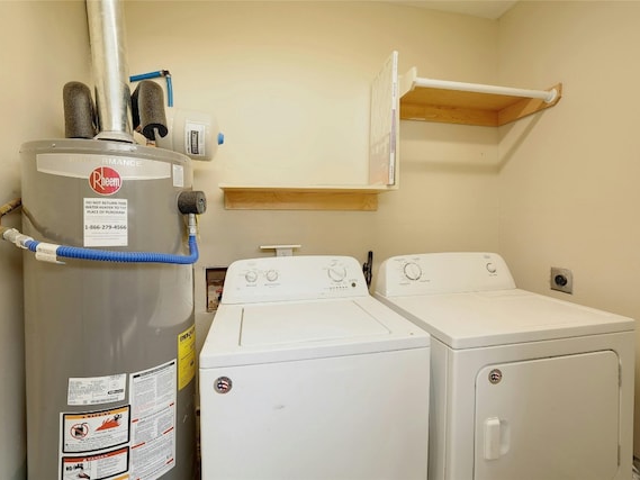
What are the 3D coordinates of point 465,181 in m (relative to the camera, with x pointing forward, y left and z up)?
(1.82, -0.85, 0.34)

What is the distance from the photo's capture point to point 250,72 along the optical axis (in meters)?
1.54

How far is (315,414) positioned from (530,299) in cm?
104

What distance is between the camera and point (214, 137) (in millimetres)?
1231

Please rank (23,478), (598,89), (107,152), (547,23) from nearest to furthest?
(107,152), (23,478), (598,89), (547,23)

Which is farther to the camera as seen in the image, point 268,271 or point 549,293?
point 549,293

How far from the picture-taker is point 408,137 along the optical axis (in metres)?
1.74

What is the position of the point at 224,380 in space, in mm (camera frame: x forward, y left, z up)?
(766, 239, -350)

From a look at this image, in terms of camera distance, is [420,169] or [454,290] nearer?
[454,290]

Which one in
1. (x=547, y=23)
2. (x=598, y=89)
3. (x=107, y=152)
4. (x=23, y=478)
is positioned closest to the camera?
(x=107, y=152)

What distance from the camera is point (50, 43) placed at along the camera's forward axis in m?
1.04

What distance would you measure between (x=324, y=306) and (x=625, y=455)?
43.7 inches

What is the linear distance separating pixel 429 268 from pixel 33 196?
1.40 metres

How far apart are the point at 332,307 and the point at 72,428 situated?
82cm

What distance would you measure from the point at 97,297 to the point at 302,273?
0.72 m

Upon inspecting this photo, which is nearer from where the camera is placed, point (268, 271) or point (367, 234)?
point (268, 271)

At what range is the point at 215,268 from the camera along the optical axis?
154cm

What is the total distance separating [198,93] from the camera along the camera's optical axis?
4.90 ft

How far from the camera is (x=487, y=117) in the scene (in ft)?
5.94

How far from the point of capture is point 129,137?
2.98 feet

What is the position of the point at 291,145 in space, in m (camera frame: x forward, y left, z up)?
(1.59, 0.15, 0.49)

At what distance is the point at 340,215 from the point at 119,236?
1.10 meters

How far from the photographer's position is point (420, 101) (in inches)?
65.9
